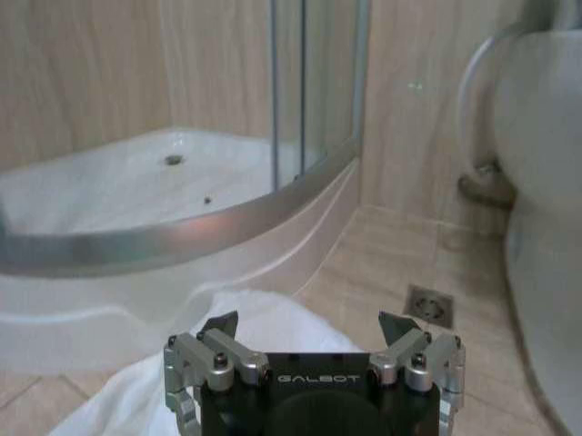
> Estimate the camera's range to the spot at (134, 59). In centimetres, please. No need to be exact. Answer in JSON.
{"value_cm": 116}
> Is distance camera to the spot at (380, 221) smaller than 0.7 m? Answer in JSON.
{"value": false}
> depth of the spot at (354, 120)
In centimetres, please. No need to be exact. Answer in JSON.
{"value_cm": 96}
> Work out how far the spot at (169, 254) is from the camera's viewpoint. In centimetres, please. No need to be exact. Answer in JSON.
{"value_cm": 52}
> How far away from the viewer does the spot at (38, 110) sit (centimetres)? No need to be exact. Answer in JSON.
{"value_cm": 91}
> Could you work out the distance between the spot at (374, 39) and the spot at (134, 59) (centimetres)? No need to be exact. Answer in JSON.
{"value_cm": 91}
